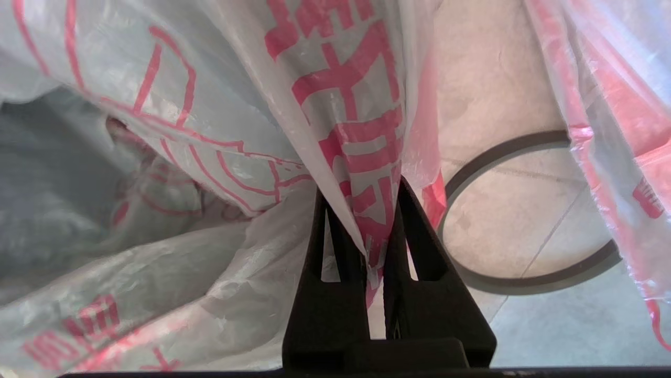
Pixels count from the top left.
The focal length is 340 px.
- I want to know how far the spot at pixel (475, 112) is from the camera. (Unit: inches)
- Close to 13.9 inches.
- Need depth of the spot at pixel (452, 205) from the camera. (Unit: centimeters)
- About 42.0 centimeters from the camera.
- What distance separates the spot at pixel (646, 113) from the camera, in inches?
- Maybe 8.0 inches.
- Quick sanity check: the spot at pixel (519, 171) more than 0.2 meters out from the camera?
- Yes
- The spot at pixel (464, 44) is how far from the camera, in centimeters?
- About 31.3 centimeters.
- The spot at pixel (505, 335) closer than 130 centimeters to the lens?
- Yes
